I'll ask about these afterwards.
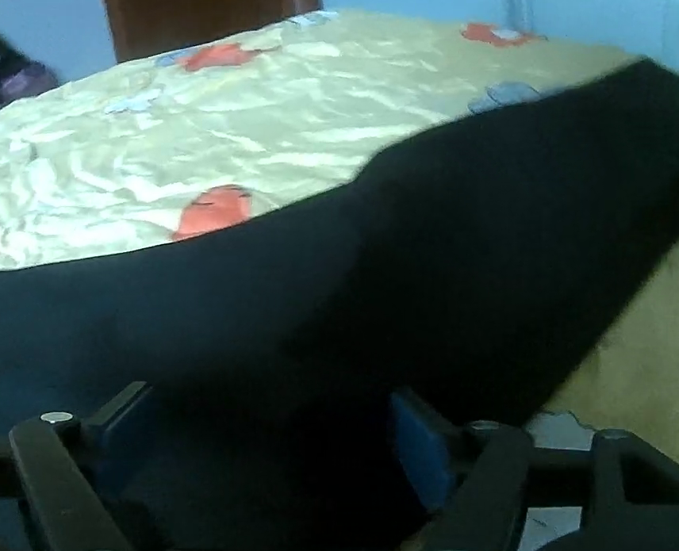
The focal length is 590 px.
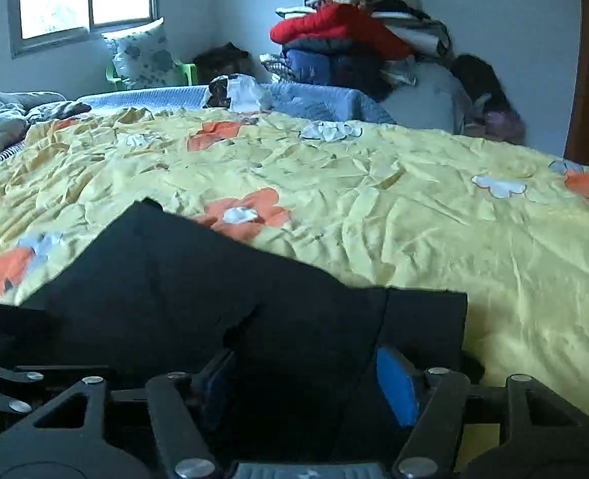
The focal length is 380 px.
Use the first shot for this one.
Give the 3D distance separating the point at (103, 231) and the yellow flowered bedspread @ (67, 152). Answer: about 0.167 m
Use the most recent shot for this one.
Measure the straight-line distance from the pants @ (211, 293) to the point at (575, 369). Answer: about 0.211 m
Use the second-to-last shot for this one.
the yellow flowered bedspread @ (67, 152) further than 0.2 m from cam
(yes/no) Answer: yes
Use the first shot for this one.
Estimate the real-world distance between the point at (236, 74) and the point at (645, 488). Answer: about 0.558 m
